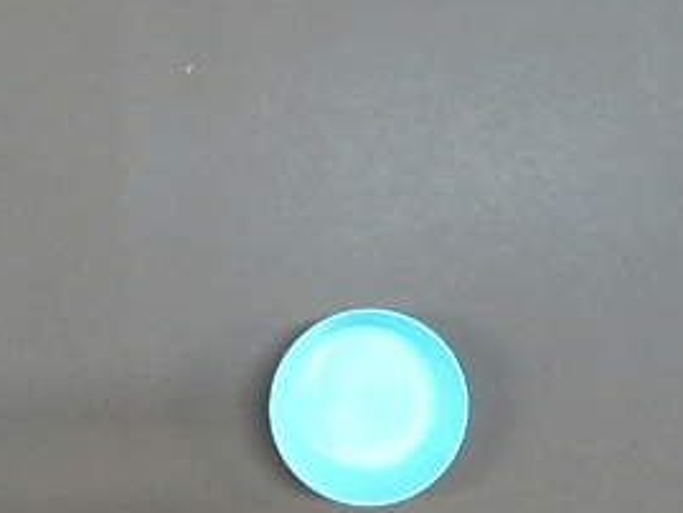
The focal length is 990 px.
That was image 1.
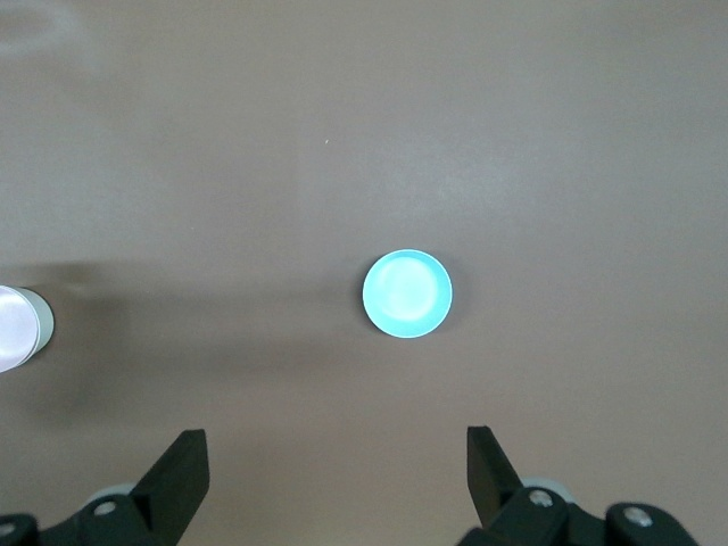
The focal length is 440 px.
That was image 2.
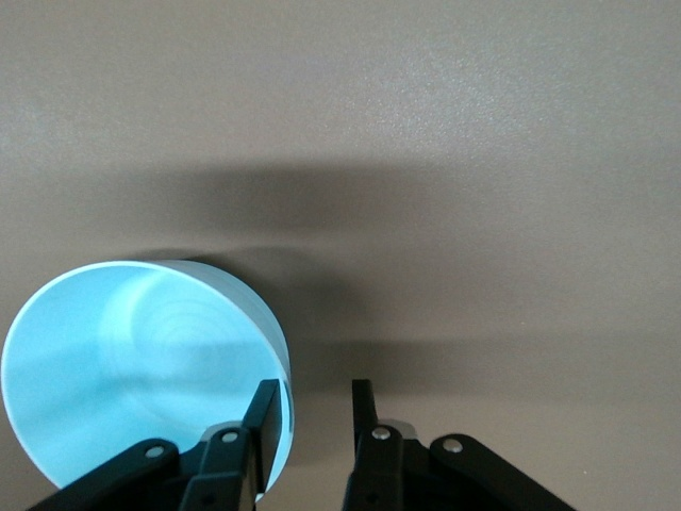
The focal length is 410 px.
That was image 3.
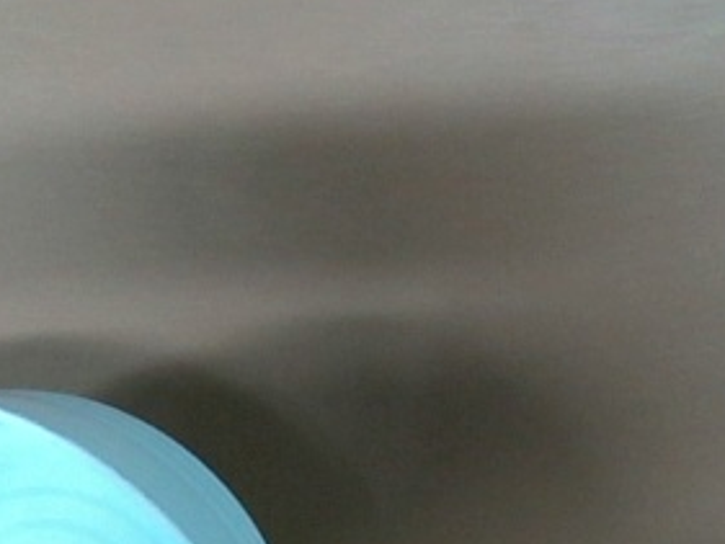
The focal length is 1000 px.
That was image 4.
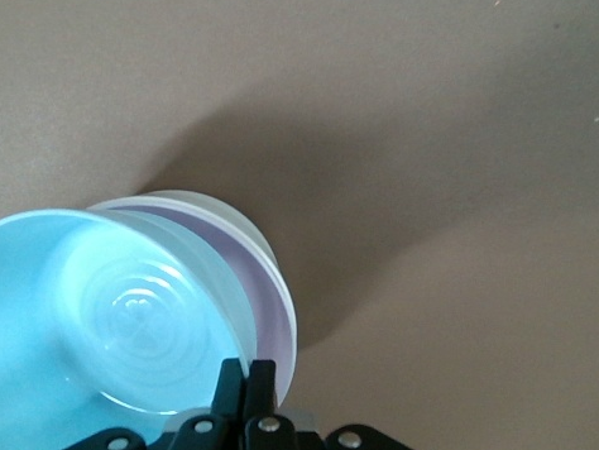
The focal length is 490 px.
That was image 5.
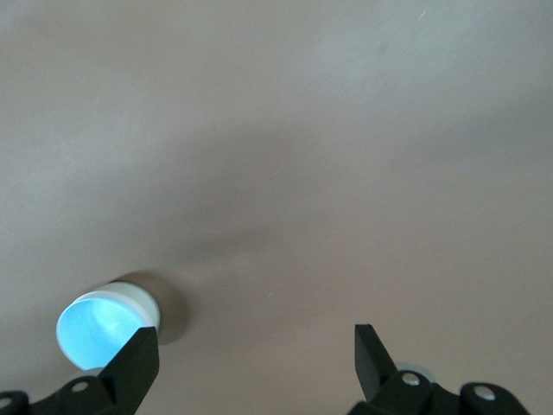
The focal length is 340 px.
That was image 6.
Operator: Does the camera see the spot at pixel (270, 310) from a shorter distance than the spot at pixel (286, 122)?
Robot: No.
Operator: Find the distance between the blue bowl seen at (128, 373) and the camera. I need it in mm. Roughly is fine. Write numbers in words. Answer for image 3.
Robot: Two hundred fourteen millimetres.
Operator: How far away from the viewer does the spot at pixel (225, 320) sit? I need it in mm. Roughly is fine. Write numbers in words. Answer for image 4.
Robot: Two hundred seven millimetres.
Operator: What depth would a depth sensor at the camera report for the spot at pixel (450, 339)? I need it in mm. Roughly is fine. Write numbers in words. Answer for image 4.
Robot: One hundred ninety-nine millimetres.
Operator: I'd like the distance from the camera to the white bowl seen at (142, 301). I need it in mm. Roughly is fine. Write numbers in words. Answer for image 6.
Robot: Four hundred thirty-three millimetres.
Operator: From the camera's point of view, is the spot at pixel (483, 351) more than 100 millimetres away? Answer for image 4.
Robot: Yes.
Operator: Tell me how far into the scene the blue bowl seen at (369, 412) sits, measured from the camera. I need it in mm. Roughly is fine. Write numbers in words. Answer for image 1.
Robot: Six hundred twenty-five millimetres.
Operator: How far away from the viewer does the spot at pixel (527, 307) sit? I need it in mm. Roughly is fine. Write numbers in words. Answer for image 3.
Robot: One hundred eighty-six millimetres.
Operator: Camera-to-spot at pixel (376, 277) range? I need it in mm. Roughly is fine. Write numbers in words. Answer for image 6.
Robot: Four hundred thirty-seven millimetres.
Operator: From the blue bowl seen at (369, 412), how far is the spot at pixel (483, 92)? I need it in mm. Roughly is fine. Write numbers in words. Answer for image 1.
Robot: Two hundred thirteen millimetres.
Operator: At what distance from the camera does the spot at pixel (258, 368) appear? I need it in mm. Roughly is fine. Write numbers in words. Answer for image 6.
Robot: Four hundred ninety-five millimetres.
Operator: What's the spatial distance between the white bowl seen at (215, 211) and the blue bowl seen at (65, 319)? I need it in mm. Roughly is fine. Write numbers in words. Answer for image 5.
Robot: Seventy-seven millimetres.
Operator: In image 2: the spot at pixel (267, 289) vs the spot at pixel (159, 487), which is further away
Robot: The spot at pixel (267, 289).
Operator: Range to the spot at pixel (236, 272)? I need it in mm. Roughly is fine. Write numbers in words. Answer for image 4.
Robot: Two hundred five millimetres.
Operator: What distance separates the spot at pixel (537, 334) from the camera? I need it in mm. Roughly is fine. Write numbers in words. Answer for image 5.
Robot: Two hundred fifty-three millimetres.
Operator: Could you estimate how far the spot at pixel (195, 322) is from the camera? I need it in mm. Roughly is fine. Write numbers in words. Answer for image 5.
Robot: One hundred ninety-nine millimetres.
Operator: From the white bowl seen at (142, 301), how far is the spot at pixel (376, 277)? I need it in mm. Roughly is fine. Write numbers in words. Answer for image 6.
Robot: Three hundred seven millimetres.
